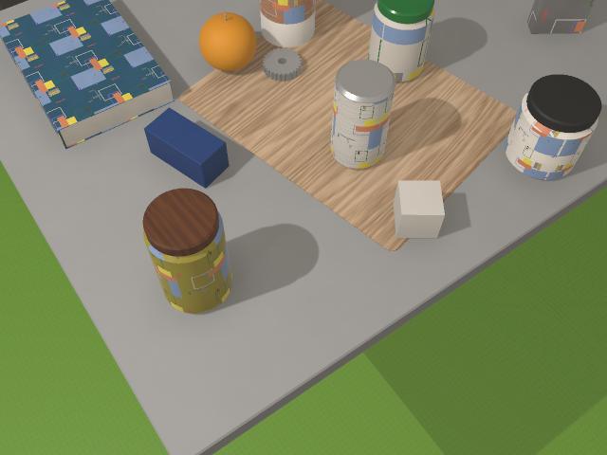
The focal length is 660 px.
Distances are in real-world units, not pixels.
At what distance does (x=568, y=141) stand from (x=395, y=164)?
19.7cm

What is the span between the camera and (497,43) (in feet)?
3.02

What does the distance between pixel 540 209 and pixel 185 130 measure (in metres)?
0.42

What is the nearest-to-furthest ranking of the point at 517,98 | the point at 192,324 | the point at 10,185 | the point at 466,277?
the point at 192,324
the point at 466,277
the point at 517,98
the point at 10,185

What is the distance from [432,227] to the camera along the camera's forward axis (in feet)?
2.37

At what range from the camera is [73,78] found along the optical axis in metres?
0.83

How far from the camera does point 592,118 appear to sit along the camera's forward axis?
2.334 ft

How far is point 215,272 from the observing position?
634 mm

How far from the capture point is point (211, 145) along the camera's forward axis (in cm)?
75.5

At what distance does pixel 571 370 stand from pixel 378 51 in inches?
37.39

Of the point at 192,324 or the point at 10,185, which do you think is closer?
the point at 192,324

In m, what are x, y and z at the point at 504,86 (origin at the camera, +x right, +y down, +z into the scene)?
(0.268, -0.188, 0.874)

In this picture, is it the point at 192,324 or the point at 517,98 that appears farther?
the point at 517,98

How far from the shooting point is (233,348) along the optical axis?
668 mm

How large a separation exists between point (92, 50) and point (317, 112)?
305 mm

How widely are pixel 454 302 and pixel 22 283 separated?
1.02 m

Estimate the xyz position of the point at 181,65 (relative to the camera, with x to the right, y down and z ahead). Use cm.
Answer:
(-16.6, -22.0, 89.0)

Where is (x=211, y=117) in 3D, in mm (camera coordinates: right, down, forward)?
(-117, -141, 839)

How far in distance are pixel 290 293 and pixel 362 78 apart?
24.5 centimetres

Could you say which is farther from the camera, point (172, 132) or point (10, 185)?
point (10, 185)

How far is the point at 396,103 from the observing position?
85.4cm

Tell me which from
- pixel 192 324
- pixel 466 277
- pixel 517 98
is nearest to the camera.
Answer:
pixel 192 324

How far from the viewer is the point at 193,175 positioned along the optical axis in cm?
77.4
